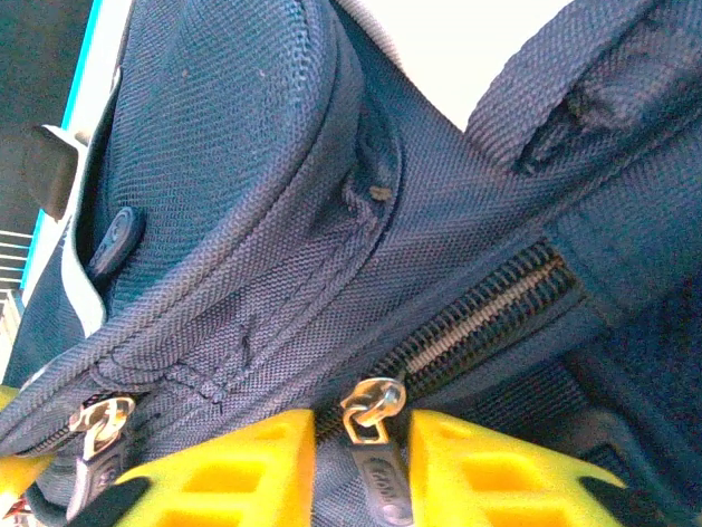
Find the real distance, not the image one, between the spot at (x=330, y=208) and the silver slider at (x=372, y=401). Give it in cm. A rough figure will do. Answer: ~4 centimeters
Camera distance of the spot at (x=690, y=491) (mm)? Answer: ~79 millimeters
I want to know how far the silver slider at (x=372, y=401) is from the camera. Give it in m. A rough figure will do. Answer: ~0.09 meters
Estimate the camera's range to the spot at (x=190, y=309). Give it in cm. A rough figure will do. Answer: ~8 centimeters
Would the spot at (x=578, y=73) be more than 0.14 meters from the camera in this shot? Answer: no
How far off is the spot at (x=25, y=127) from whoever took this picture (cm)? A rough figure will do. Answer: ~60 centimeters
